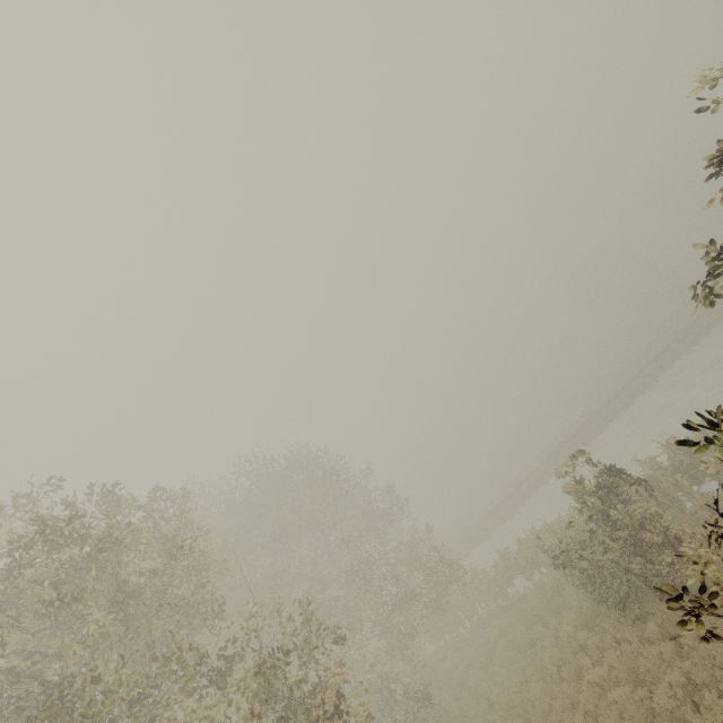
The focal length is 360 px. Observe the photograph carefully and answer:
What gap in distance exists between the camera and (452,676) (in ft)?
54.2

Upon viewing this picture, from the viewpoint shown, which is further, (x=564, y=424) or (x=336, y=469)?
(x=564, y=424)

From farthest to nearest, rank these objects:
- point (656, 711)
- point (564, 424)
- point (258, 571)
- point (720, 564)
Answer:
point (564, 424), point (258, 571), point (720, 564), point (656, 711)

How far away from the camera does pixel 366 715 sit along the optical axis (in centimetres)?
669

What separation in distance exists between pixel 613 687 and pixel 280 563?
15.0 meters

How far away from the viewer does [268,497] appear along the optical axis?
66.1 feet

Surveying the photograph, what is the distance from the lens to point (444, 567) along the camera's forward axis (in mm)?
19594

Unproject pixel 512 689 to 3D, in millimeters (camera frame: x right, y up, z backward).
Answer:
(5212, -11341, -12492)

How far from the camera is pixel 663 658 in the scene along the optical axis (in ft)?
27.8

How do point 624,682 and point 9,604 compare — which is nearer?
point 9,604

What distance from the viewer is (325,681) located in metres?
7.73

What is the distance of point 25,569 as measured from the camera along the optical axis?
18.4ft

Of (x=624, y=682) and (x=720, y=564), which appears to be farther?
(x=720, y=564)

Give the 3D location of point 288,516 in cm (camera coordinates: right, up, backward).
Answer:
(-377, -804, -1870)

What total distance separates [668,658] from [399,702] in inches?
373

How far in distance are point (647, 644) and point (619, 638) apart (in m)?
0.86

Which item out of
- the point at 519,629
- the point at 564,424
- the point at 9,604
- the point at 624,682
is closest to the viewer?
the point at 9,604

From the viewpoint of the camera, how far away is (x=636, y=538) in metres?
10.0

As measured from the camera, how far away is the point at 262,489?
774 inches
